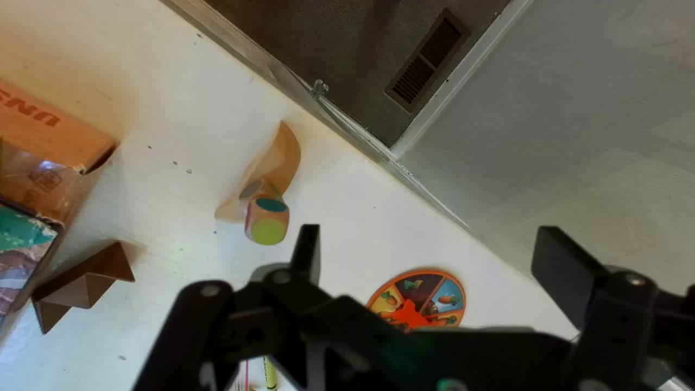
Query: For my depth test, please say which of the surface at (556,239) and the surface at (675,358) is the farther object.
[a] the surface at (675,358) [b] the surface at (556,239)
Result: [b] the surface at (556,239)
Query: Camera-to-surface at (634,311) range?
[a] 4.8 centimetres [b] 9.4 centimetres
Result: [b] 9.4 centimetres
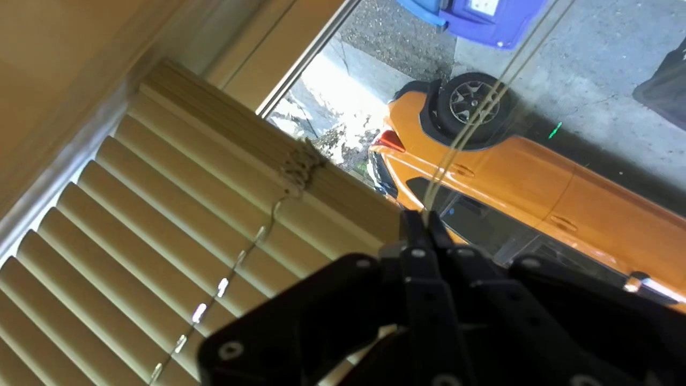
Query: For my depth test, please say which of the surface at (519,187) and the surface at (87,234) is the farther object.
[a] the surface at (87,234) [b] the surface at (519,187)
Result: [b] the surface at (519,187)
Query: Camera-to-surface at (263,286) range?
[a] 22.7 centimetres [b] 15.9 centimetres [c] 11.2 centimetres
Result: [a] 22.7 centimetres
